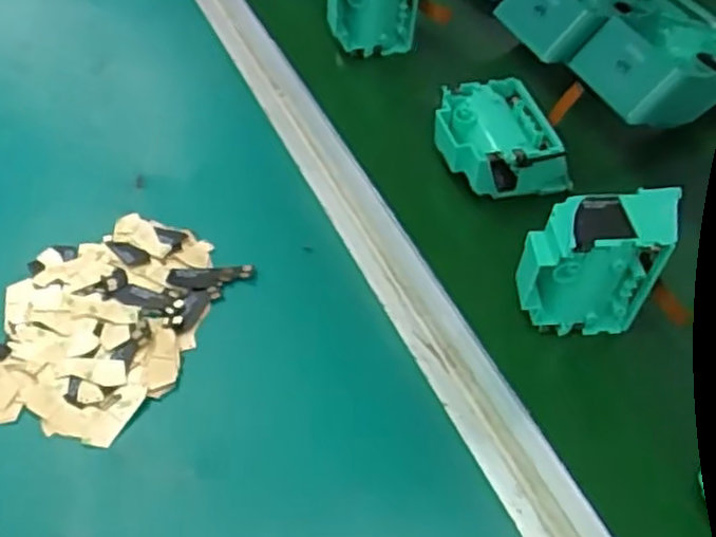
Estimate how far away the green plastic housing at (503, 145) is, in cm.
47.9
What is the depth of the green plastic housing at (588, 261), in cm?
39.2
